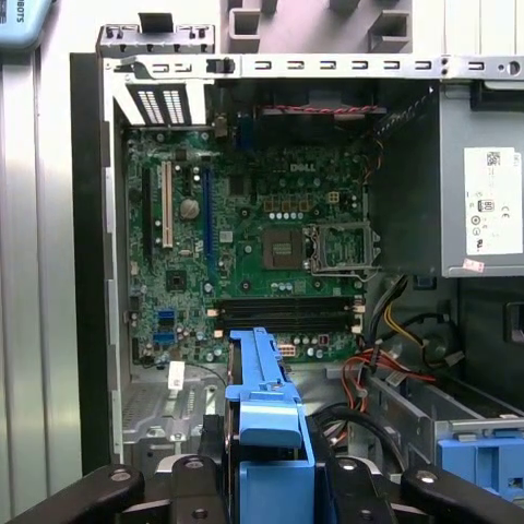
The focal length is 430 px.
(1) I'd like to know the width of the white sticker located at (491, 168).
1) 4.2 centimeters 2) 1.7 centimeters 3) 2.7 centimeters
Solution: 1)
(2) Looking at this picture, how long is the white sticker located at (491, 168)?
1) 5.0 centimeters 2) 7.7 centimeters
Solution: 2)
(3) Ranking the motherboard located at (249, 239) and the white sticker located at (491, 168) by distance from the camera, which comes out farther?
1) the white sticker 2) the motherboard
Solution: 2)
